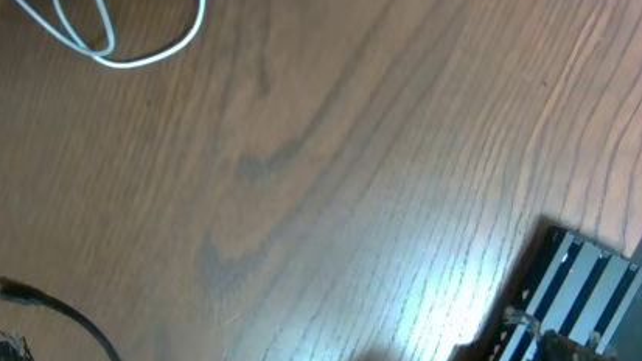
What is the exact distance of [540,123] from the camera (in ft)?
1.14

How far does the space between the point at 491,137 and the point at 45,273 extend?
1.019 ft

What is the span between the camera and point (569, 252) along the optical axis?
0.33 metres

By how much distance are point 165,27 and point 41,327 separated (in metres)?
0.22

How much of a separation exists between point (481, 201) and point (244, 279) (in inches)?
6.50

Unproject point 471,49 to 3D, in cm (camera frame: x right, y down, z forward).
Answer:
(9.5, -8.4, 33.9)

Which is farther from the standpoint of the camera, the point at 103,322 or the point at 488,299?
the point at 488,299

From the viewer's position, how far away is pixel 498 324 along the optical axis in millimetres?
352

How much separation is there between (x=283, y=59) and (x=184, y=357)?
0.21 meters

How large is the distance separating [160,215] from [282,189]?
8.2cm

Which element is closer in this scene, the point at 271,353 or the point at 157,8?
the point at 157,8

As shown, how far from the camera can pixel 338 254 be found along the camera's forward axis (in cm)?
33.9

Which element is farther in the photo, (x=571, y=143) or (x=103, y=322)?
(x=571, y=143)

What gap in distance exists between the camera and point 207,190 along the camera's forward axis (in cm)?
32.8

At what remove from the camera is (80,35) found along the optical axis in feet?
1.03

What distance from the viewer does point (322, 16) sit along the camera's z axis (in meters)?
0.33

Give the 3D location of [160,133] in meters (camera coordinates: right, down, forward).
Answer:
(-0.105, -0.031, 0.322)

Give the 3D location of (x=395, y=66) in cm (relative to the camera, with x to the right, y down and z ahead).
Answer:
(4.7, -7.3, 33.5)

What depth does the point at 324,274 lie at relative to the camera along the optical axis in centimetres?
33.9

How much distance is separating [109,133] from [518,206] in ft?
0.90

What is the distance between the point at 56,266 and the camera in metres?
0.32
